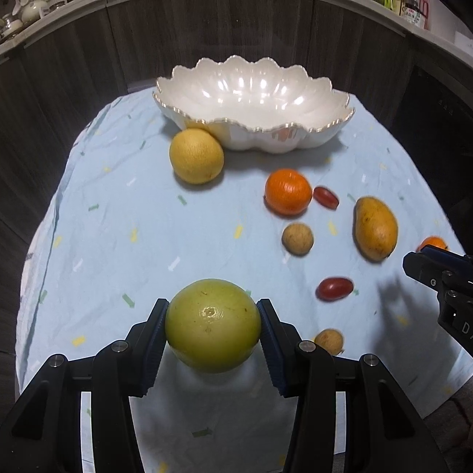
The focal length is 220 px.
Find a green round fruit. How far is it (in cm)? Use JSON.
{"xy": [212, 321], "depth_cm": 8.7}
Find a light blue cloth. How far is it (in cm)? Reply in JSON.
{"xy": [125, 235], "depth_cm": 20.3}
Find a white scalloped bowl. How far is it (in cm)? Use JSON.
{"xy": [265, 106], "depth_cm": 31.4}
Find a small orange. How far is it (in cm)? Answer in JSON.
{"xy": [289, 191], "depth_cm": 18.7}
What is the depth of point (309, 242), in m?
0.17
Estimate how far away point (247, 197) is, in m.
0.22
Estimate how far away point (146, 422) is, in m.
0.12
